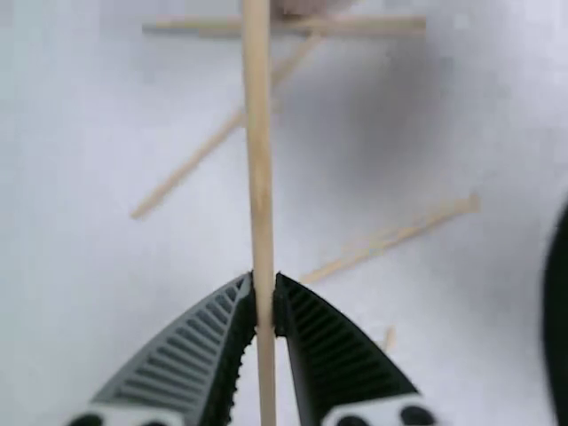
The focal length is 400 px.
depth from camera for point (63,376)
Looks like 35.5 cm.
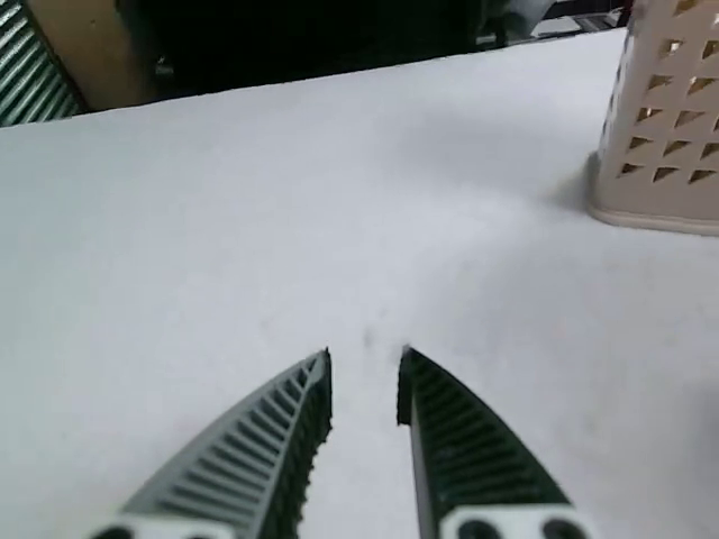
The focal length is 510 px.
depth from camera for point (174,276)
Looks like 29.4 cm.
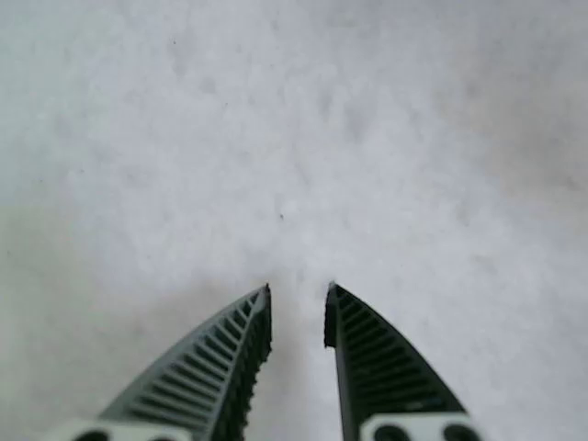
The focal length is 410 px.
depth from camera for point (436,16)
Looks like 17.3 cm.
